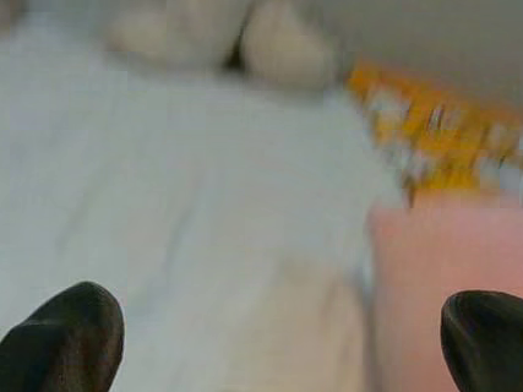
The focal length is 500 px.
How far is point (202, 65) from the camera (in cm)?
97.3
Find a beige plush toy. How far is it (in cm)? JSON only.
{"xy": [213, 15], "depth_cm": 93.8}
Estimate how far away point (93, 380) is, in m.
0.085
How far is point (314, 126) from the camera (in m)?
0.851
